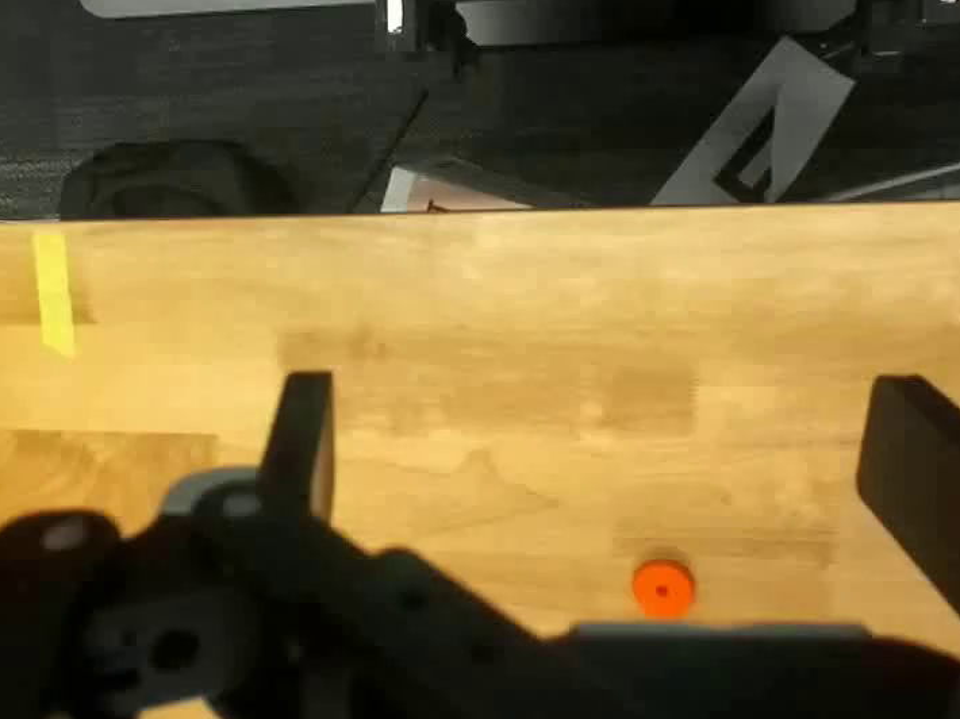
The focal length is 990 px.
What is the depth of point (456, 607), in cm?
9.1
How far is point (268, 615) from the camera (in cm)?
10.2
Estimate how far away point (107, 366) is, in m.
0.697
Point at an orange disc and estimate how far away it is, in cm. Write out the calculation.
Location: (663, 588)
Opposite edges: (630, 588), (697, 588)
Apparent size = 697 - 630 = 67 px
Physical size: about 4.0 cm
Depth = focal length * physical size / apparent size = 990 * 4.0 / 67 = 59.1 cm
